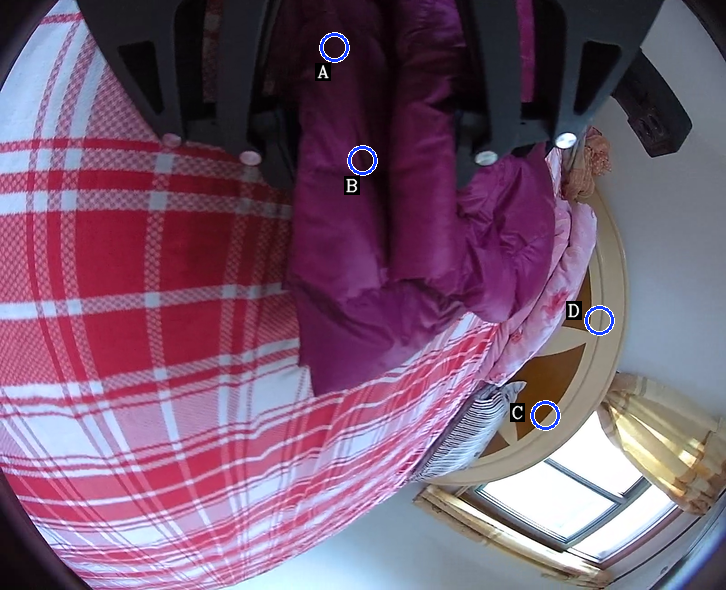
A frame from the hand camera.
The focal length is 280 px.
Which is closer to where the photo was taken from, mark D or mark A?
Mark A.

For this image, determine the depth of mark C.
37.9 inches.

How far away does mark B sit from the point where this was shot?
3.2 inches.

